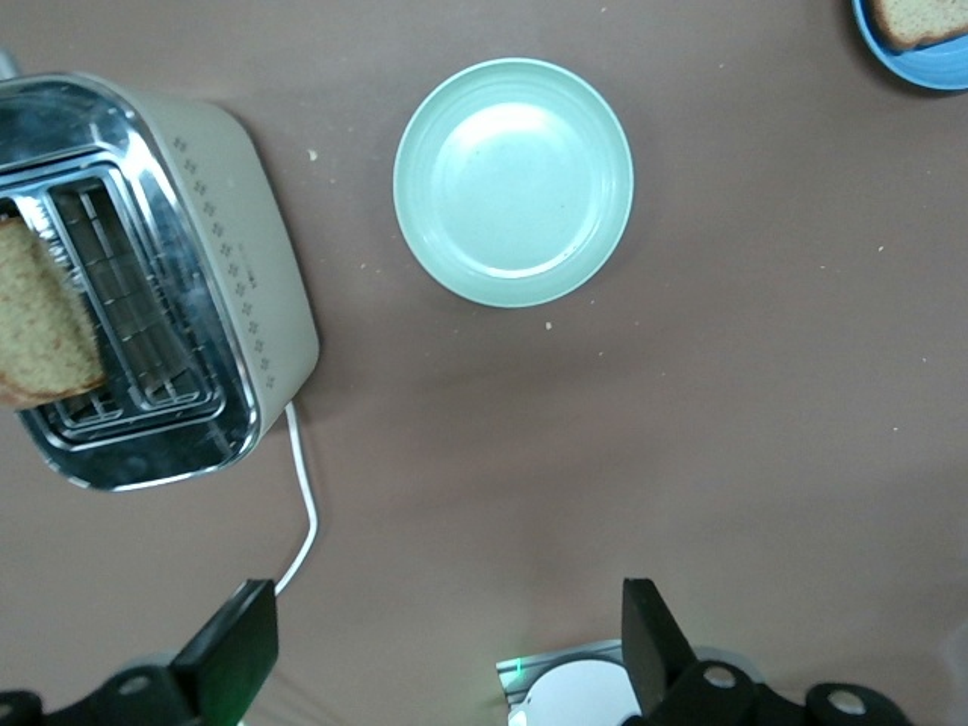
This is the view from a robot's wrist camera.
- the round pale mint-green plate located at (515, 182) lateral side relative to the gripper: right
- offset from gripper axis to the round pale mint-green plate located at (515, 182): right: 3 cm; up: 19 cm
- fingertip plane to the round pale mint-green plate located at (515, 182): 35 cm
